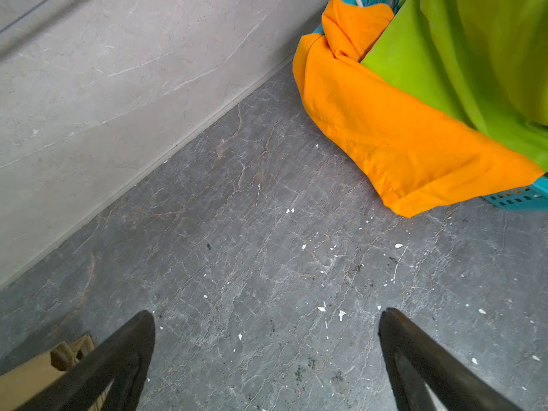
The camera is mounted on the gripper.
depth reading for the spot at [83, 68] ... 10.3 inches
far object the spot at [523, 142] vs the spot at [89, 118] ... the spot at [89, 118]
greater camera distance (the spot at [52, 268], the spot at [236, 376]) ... the spot at [52, 268]
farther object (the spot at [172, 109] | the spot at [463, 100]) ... the spot at [172, 109]
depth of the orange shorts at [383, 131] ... 10.5 inches
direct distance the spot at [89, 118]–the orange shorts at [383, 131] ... 15.0 inches
